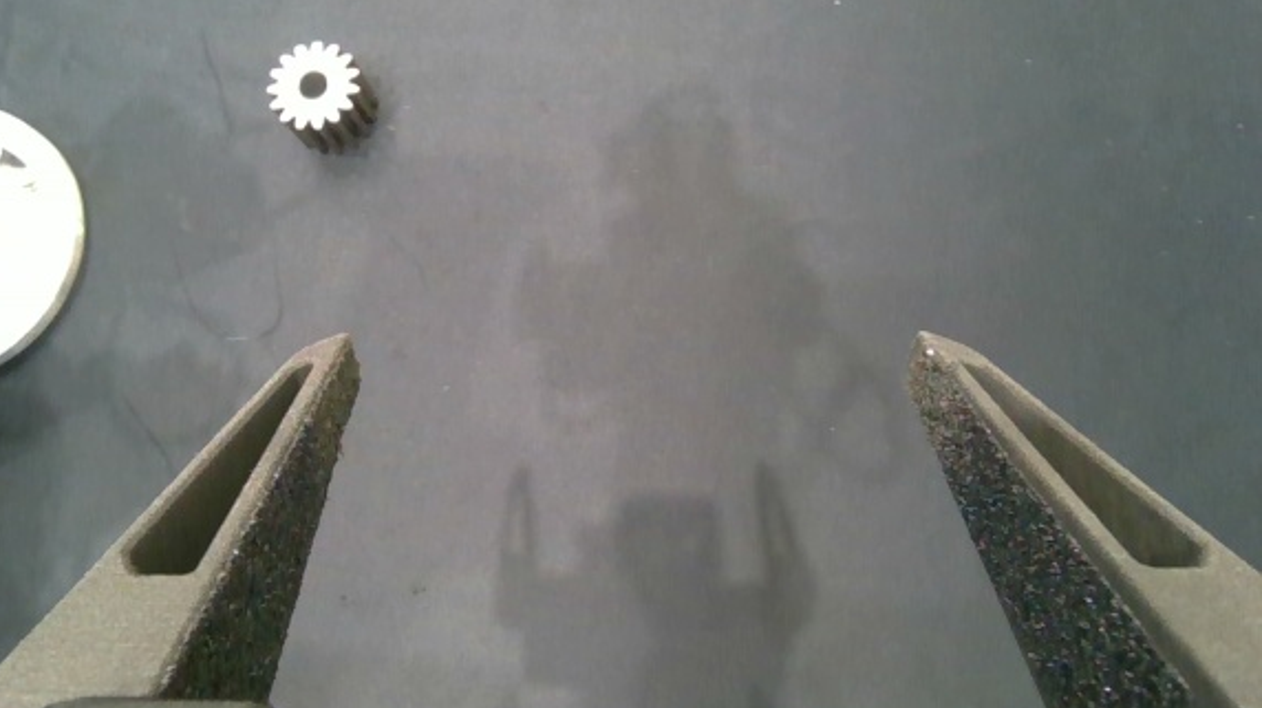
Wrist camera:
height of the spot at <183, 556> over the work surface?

Its height is 22.8 cm.

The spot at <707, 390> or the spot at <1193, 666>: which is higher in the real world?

The spot at <1193, 666> is higher.

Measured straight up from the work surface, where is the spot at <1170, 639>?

Its height is 23.4 cm.

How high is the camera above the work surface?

The camera is at 31.1 cm.

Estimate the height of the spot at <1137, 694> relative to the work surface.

It's 22.9 cm up.

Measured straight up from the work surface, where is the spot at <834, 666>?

Its height is 0.0 cm.

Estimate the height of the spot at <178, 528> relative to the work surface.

It's 22.9 cm up.

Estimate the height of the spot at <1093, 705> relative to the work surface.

Its height is 22.3 cm.

